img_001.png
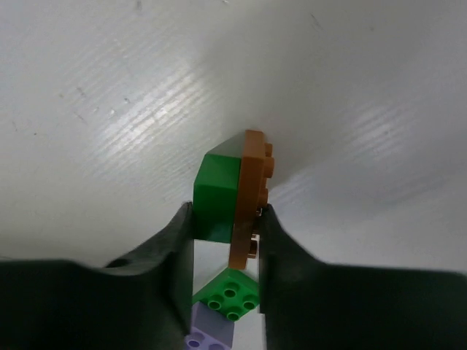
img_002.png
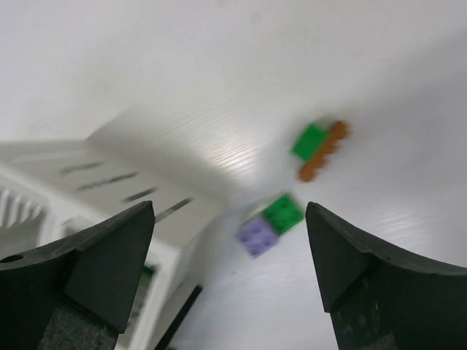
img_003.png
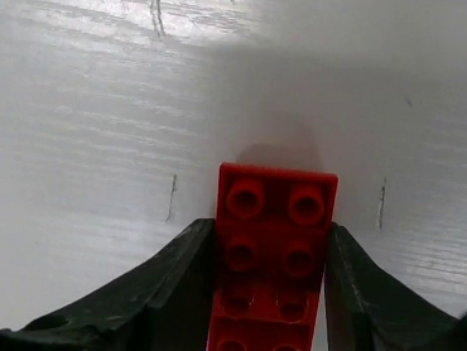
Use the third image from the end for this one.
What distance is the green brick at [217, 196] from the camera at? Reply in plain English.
The camera is 4.9 inches from the green brick at [217, 196].
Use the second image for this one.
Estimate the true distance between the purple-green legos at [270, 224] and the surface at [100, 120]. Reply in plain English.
Looks like 8.9 inches.
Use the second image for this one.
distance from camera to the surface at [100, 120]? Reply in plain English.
Looks like 12.9 inches.
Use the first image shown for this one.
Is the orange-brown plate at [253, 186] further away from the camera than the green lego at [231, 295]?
no
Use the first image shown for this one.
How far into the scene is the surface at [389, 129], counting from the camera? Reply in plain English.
Looks like 5.4 inches.
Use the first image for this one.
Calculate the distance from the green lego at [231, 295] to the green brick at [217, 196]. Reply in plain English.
It comes to 3.7 inches.
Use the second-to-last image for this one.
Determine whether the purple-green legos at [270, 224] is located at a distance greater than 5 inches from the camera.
yes
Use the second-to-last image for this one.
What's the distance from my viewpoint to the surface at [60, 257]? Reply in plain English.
It's roughly 3.1 inches from the lens.
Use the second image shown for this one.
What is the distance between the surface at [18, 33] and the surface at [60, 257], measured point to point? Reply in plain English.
It comes to 15.0 inches.
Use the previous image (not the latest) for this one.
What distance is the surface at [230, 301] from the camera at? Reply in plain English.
It's about 12.9 inches away.
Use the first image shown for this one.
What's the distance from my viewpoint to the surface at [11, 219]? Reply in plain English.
7.2 inches from the camera.
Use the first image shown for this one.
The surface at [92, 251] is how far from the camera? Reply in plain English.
I'd say 7.5 inches.
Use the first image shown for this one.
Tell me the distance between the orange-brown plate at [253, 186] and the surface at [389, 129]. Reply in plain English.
That's roughly 2.9 inches.
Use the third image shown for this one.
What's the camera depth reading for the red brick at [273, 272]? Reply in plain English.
I'd estimate 5.6 inches.
